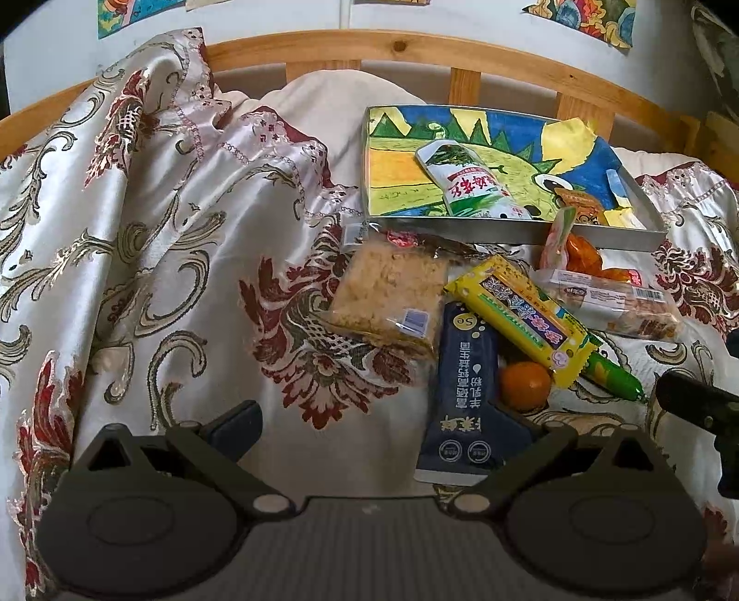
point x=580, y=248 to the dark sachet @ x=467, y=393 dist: 18.3 cm
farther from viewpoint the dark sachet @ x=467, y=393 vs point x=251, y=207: point x=251, y=207
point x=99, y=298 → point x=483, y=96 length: 56.8 cm
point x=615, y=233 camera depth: 27.9 cm
